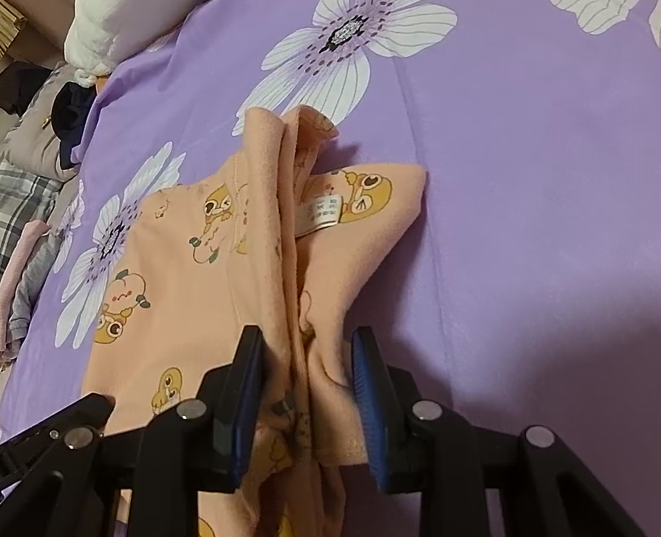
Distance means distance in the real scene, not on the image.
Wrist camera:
point (496,138) ↔ point (447,46) distance: 9.9 cm
point (428,376) compared to point (496,138), nearer: point (428,376)
sensor-to-point (535,405) distance: 10.2 cm
point (518,238) z-depth: 13.1 cm
